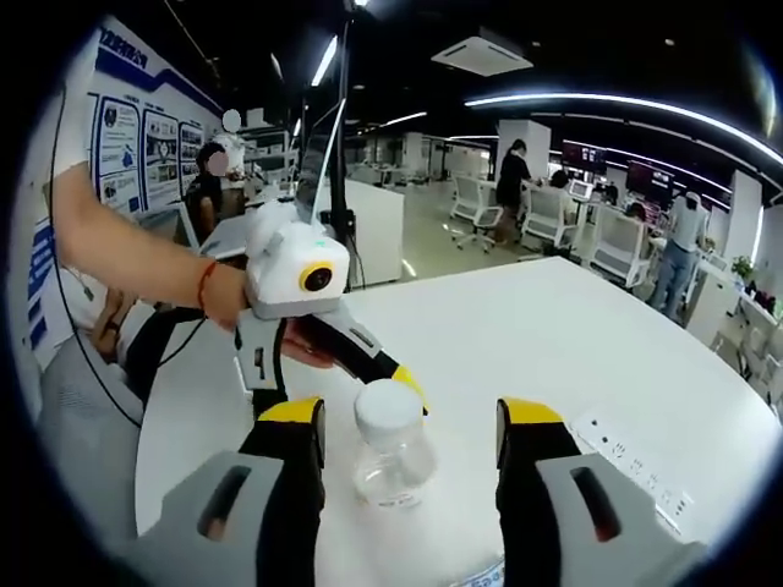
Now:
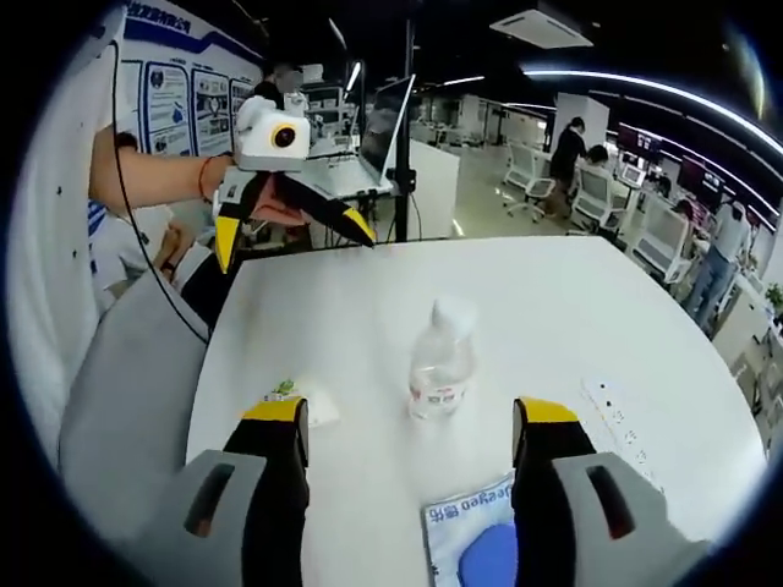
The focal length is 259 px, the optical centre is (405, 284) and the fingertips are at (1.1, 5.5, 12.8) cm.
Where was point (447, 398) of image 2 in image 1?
[404, 500]
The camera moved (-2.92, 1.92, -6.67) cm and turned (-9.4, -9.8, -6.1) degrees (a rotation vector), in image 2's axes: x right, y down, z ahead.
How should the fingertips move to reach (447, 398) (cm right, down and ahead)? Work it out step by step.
Match in image 1: (404, 500)
Lens distortion: too large to triangulate
Depth ≈ 21.2 cm
Right of the camera ≈ 3.6 cm
Down from the camera ≈ 10.1 cm
From the fingertips = (right, down, depth) − fingertips = (3.6, 10.1, 21.2) − (1.1, 5.5, 12.8) = (2.5, 4.6, 8.4) cm
Between the fingers? no
